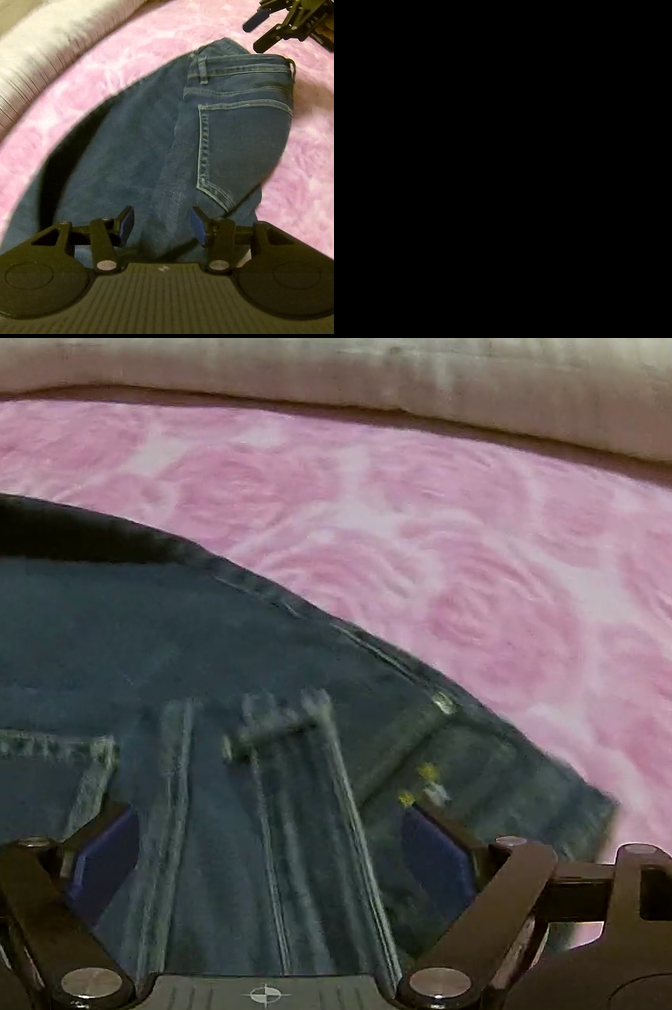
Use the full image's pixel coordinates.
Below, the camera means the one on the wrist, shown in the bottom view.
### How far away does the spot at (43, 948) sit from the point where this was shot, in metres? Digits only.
0.057

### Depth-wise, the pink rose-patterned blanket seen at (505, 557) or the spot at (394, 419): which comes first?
pink rose-patterned blanket seen at (505, 557)

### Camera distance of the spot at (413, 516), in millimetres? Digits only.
366

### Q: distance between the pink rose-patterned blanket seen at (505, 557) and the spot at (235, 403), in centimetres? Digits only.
26.1

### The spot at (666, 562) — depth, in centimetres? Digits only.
35.1

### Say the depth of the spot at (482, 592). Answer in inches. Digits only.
13.1

